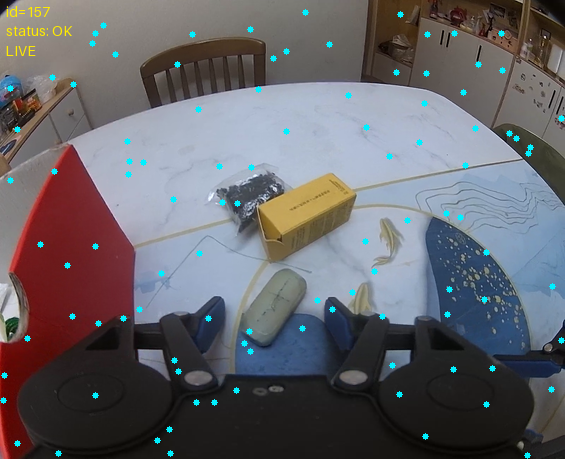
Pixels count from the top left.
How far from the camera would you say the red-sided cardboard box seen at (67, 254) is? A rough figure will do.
9 cm
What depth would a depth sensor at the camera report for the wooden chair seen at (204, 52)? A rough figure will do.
64 cm
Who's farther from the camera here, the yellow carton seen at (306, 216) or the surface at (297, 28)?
the surface at (297, 28)
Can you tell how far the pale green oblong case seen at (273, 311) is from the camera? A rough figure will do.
15 cm
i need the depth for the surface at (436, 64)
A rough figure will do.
139 cm
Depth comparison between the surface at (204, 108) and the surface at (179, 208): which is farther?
the surface at (204, 108)
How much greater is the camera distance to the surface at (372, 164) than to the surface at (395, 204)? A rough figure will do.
4 cm
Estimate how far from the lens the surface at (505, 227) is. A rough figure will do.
21 cm
